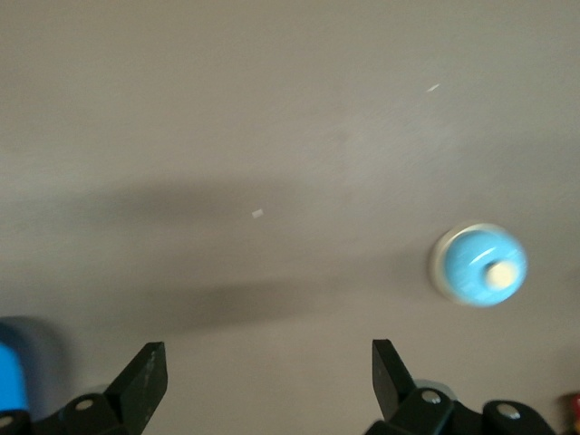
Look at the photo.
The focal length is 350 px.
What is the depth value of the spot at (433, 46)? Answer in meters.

0.266

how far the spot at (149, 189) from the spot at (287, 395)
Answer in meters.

0.203

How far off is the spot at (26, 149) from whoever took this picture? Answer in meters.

0.262

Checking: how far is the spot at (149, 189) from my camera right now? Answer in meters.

0.269

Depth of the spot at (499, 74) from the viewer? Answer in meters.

0.271

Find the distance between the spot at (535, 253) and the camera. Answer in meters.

0.289

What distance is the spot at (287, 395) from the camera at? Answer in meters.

0.293

